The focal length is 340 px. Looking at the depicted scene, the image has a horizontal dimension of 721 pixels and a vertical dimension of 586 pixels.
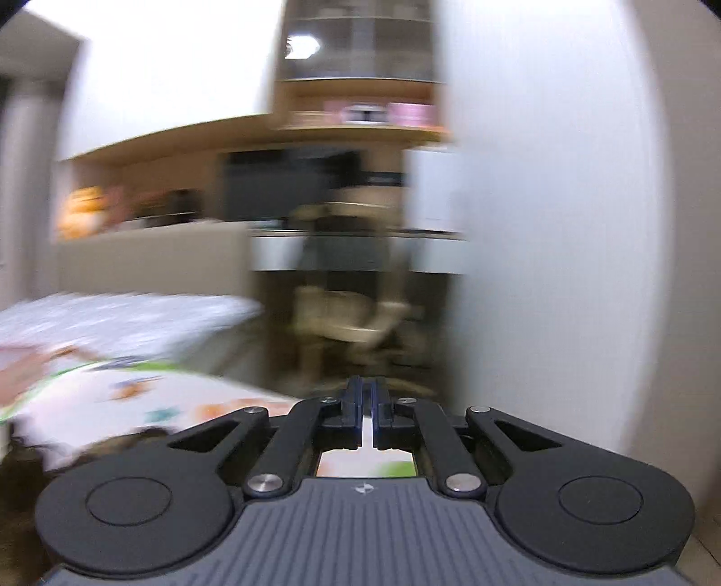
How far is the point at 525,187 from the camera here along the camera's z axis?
0.813m

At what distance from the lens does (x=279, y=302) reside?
1.655m

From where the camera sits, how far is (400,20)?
152.1 centimetres

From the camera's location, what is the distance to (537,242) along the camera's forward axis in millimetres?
772

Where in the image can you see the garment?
[131, 440]

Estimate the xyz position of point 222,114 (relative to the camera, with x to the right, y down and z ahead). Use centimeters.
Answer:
(-69.6, -93.5, 133.6)

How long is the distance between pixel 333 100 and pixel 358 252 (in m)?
1.055

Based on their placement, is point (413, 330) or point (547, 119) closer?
point (547, 119)

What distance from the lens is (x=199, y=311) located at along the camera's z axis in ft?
3.557

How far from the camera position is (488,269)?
3.818 feet

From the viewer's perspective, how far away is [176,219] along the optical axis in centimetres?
178.9

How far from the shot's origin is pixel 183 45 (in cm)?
124.2

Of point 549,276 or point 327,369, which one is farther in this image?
point 327,369

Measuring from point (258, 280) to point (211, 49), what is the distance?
130.8cm

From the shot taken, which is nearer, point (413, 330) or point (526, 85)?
point (526, 85)

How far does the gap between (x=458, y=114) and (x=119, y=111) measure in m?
1.910

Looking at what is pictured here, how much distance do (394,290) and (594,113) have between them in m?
0.815

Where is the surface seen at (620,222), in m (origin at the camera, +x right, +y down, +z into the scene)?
(0.431, -0.143, 0.439)
